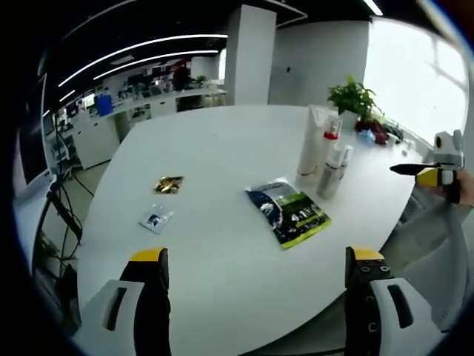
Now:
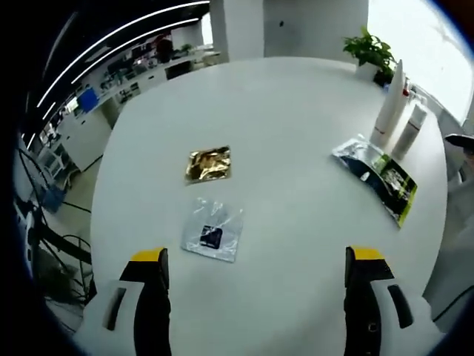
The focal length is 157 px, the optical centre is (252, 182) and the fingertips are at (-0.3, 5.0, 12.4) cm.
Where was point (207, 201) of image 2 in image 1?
[158, 205]
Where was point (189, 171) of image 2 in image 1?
[156, 187]
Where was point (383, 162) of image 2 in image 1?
[293, 198]
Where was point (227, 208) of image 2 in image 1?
[167, 209]
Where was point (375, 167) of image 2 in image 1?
[279, 201]
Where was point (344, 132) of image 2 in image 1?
[274, 174]
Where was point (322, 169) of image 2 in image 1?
[233, 198]
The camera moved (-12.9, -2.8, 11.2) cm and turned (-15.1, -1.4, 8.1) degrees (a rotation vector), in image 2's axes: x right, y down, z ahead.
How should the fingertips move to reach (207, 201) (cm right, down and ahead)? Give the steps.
Match in image 1: (158, 205)
Lens distortion: too large to triangulate
Depth by eye ≈ 18.1 cm
Right of the camera = (x − centre x) × depth / focal length = (207 − 252) × 18.1 / 157 = -5.2 cm
Down from the camera = (y − centre y) × depth / focal length = (201 − 182) × 18.1 / 157 = 2.2 cm
From the fingertips = (right, down, depth) − fingertips = (-5.2, 2.2, 18.1) − (-0.3, 5.0, 12.4) = (-4.9, -2.8, 5.7) cm
Between the fingers? no
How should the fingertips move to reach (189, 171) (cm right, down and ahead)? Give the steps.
Match in image 1: (156, 187)
Lens distortion: too large to triangulate
Depth by eye ≈ 21.1 cm
Right of the camera ≈ -9.0 cm
Down from the camera ≈ -1.6 cm
From the fingertips = (right, down, depth) − fingertips = (-9.0, -1.6, 21.1) − (-0.3, 5.0, 12.4) = (-8.7, -6.6, 8.7) cm
Between the fingers? no
